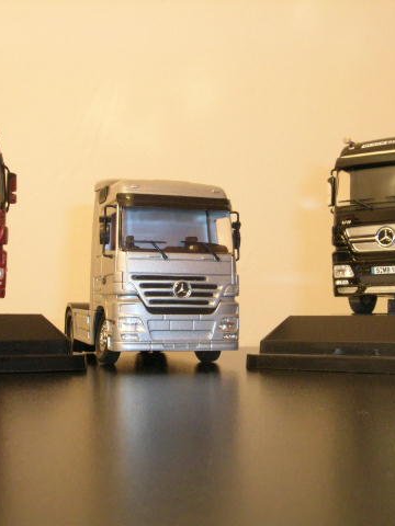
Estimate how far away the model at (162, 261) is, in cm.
37.6
